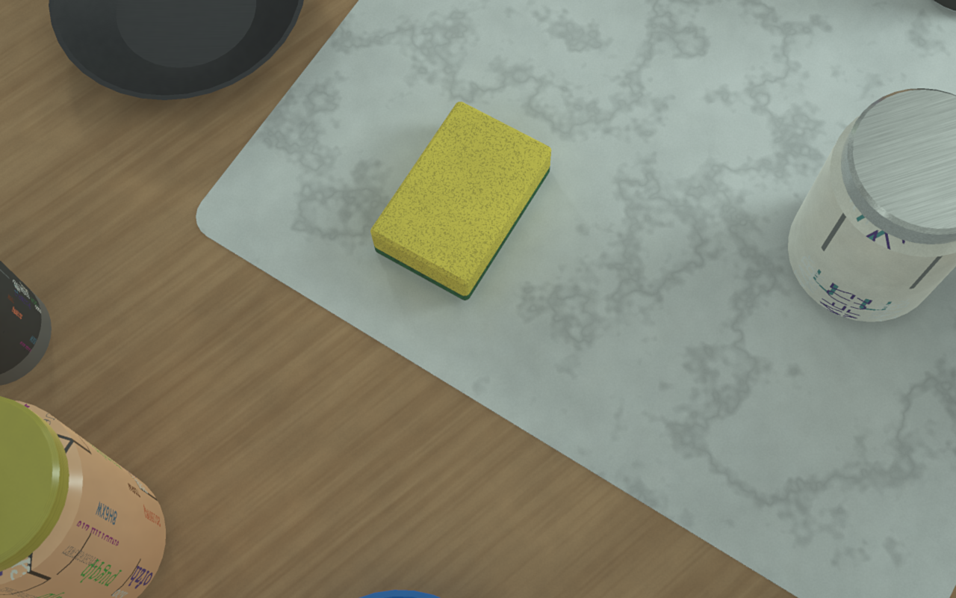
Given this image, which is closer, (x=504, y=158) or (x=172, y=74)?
(x=504, y=158)

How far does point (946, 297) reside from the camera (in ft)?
2.10

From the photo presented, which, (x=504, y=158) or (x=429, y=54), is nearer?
(x=504, y=158)

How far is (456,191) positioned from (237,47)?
16.8 cm

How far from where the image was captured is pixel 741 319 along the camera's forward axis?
637mm

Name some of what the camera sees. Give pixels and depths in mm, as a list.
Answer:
- sponge [461, 199]: 635 mm

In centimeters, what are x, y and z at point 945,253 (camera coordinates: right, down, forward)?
(21.3, -2.1, 54.5)

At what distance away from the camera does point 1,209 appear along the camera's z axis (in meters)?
0.67

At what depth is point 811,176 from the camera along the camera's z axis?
26.18 inches

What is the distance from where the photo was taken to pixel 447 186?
0.64 meters

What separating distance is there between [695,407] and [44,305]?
0.35m

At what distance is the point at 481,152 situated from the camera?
2.115 ft

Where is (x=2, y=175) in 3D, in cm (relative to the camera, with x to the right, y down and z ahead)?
(-26.9, -7.0, 67.6)

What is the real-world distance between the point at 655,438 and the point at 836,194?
15.3 centimetres

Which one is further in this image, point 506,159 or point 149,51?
point 149,51

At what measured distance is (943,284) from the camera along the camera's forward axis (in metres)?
0.64

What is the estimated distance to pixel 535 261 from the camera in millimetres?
650

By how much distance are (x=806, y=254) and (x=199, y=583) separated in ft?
1.14
